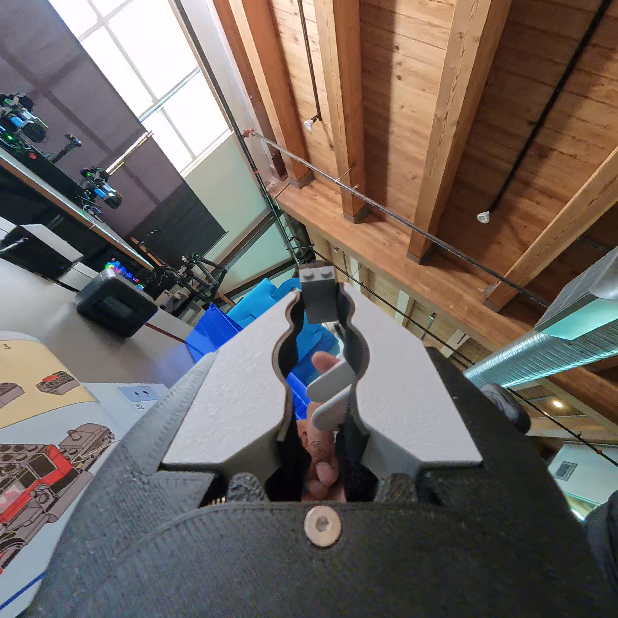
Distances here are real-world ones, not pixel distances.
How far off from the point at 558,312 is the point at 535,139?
1365 millimetres

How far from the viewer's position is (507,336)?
3.739 meters

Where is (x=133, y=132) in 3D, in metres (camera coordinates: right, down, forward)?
(-1.915, -1.930, 3.512)

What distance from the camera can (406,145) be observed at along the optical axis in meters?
3.291

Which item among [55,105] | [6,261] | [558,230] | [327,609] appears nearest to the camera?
[327,609]

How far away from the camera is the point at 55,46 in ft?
8.806

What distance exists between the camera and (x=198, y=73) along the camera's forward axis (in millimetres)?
3824

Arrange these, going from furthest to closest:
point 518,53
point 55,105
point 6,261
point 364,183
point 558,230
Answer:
point 364,183
point 55,105
point 558,230
point 518,53
point 6,261

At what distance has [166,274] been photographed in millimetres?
3575

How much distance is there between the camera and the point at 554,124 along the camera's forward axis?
2151 mm

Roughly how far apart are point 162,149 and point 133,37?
1.031 m

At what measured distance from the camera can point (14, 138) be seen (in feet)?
6.259

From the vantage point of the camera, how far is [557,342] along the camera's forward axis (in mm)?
2394

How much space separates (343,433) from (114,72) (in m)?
4.414

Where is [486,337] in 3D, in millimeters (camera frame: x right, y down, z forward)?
(2333, 384, 3797)

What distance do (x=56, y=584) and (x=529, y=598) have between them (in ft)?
0.234

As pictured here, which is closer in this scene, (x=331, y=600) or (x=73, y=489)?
(x=331, y=600)

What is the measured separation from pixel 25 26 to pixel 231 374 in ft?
12.701

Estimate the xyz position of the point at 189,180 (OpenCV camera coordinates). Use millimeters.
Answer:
(-1658, -1787, 4410)

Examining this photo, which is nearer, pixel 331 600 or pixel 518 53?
pixel 331 600

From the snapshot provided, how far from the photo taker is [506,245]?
3272mm

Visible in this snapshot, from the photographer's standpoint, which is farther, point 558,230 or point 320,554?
point 558,230

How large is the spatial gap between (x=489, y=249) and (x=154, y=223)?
4315 millimetres
